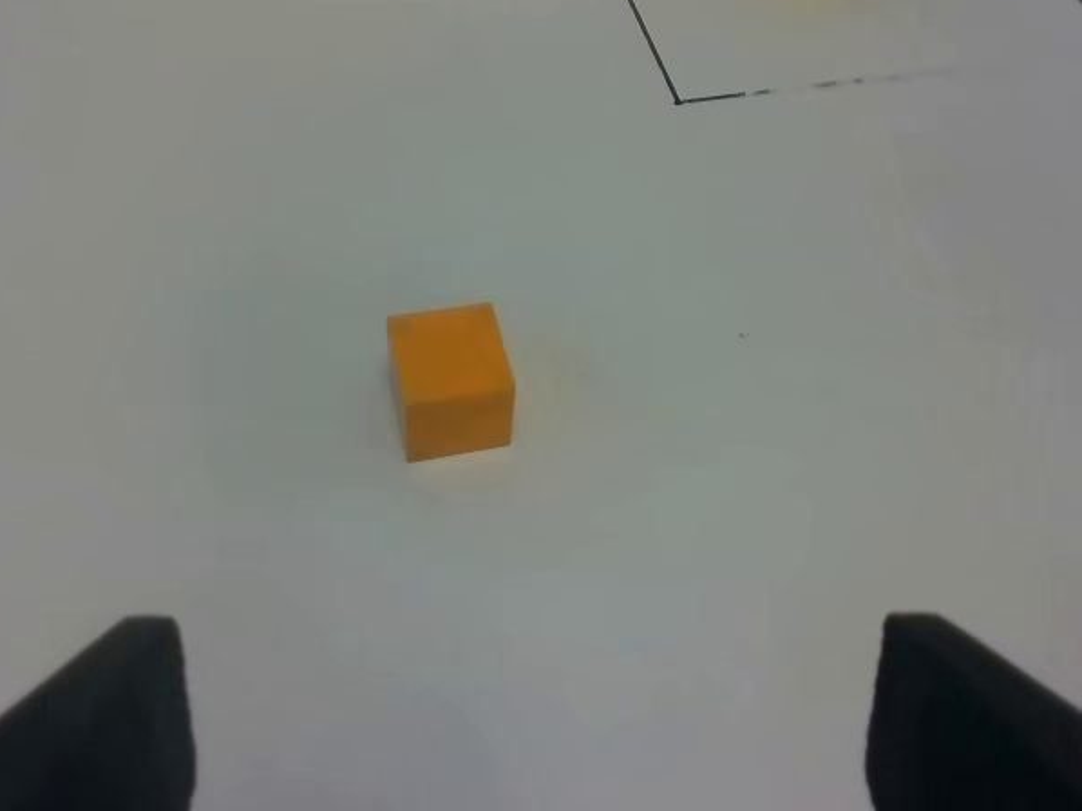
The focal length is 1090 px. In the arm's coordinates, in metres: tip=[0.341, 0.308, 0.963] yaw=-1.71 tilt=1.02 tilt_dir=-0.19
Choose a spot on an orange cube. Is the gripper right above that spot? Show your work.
Orange cube: at (449, 357)
Going straight down, the gripper lands: below the image
Gap right in the image ≈ -0.009 m
Gap up in the image ≈ 0.185 m
Image right, in the arm's axes = (cos(yaw), sin(yaw)) = (cos(-1.71), sin(-1.71)) = (-0.139, -0.990)
Image up, in the arm's axes = (-sin(yaw), cos(yaw)) = (0.990, -0.139)
Move = gap right * image right + gap up * image up = -0.009 * (-0.139, -0.990) + 0.185 * (0.990, -0.139) = (0.184, -0.017) m
Target = tip + move = (0.341, 0.308) + (0.184, -0.017) = (0.525, 0.291) m
Length of the move = sqrt(0.184^2 + (-0.017)^2) = 0.185 m
Lined up (within 0.02 m)? 0.185 >= 0.02, so no
